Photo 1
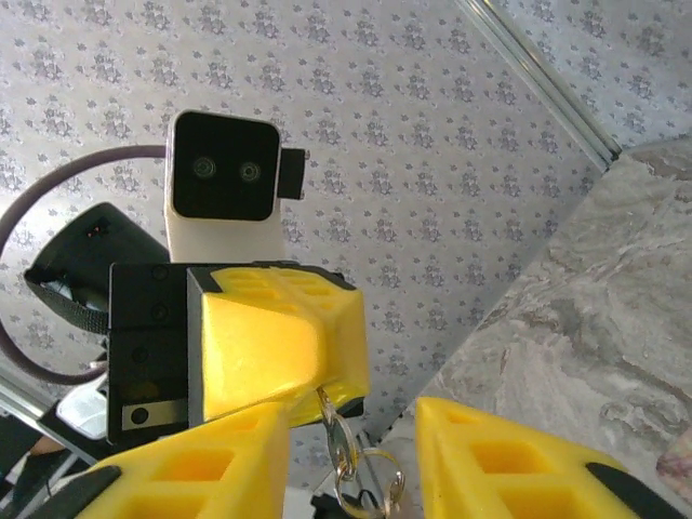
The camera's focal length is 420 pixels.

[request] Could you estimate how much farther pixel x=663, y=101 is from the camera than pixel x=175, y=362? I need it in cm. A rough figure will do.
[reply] Close to 50 cm.
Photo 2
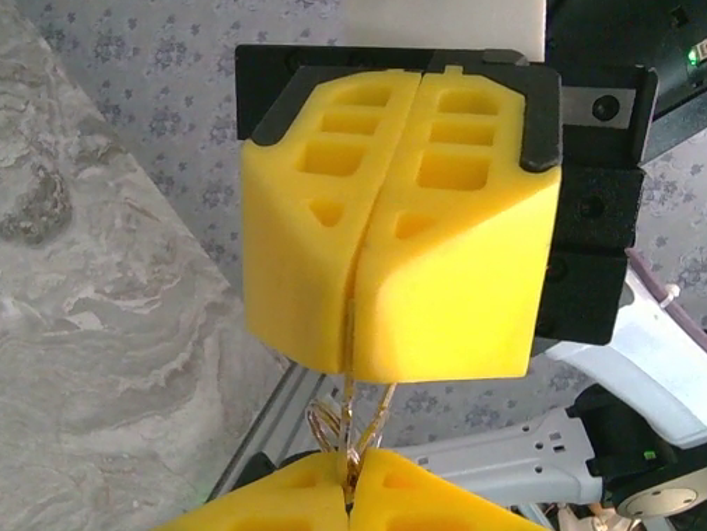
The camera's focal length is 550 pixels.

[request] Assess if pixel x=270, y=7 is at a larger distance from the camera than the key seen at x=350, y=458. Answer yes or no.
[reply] yes
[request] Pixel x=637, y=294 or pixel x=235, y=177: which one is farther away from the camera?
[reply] That's pixel x=235, y=177.
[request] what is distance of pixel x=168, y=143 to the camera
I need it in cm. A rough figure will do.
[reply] 74 cm.
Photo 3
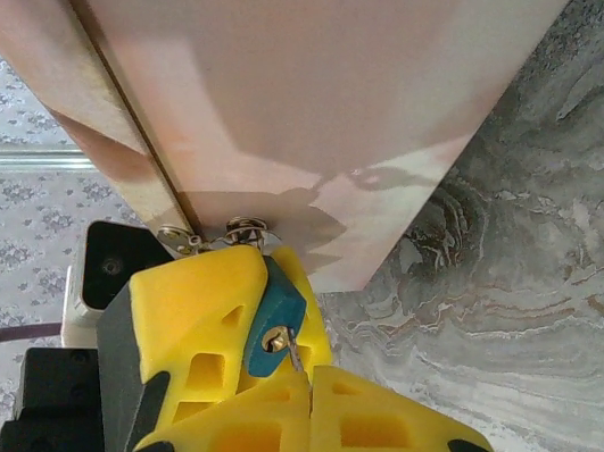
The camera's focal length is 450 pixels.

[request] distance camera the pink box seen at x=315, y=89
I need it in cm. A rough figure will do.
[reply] Its depth is about 8 cm.
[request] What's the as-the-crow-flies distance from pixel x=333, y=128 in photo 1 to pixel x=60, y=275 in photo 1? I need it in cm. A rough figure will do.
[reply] My estimate is 60 cm.
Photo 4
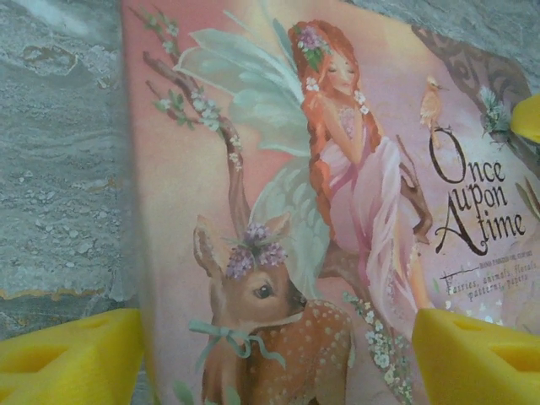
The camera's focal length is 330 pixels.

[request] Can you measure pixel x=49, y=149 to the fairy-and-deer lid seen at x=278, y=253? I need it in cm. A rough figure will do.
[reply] It comes to 12 cm.
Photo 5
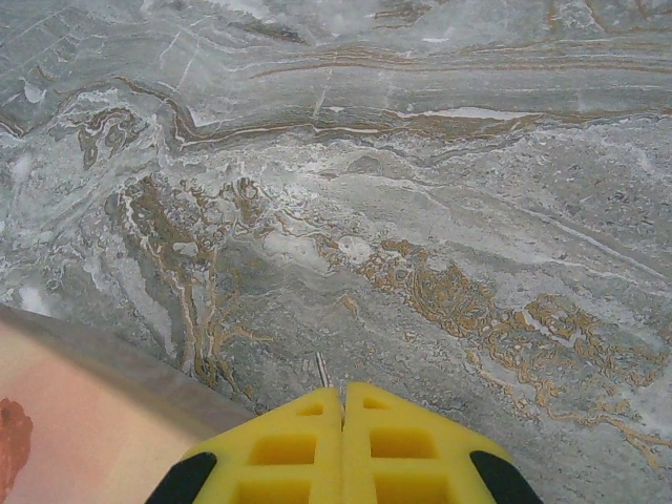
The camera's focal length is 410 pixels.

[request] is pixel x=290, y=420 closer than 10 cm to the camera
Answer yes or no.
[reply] yes
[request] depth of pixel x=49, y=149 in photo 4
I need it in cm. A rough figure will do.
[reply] 15 cm or so.
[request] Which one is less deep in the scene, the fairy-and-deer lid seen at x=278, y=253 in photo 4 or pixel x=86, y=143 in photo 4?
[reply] The fairy-and-deer lid seen at x=278, y=253 in photo 4.
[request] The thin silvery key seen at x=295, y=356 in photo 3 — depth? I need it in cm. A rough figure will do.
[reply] 12 cm, roughly.
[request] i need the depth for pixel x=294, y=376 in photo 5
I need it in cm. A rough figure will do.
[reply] Around 18 cm.
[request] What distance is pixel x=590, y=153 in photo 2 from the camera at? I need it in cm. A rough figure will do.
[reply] Estimated at 14 cm.
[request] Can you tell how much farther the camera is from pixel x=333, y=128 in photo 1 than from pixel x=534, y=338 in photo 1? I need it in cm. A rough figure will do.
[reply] Pixel x=333, y=128 in photo 1 is 13 cm farther back.
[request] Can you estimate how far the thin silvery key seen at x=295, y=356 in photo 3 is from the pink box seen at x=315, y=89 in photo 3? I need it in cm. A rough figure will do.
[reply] Best guess: 7 cm.
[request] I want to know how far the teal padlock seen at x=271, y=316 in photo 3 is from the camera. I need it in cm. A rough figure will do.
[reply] It's about 11 cm away.
